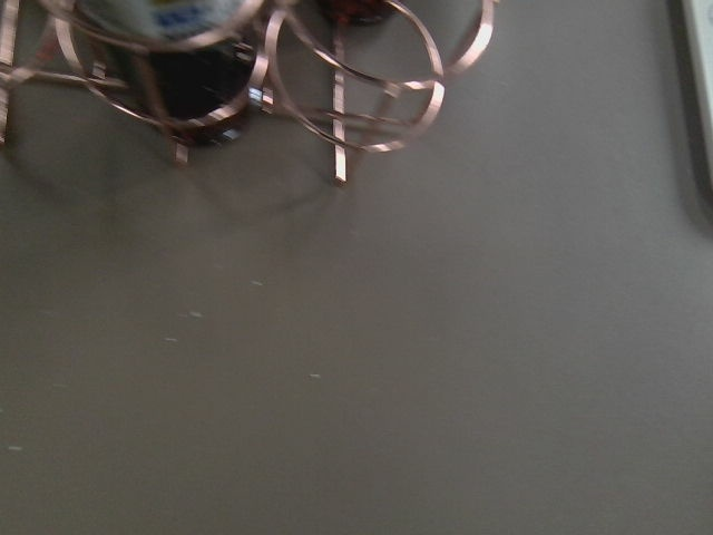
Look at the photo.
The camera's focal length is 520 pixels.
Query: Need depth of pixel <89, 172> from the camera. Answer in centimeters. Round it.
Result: 27 cm
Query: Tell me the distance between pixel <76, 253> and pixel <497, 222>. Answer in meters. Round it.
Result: 0.23 m
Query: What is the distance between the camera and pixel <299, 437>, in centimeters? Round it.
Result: 27 cm
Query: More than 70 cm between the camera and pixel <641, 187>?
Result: Nope
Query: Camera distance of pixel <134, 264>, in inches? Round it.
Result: 11 in
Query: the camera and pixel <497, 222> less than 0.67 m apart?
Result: Yep
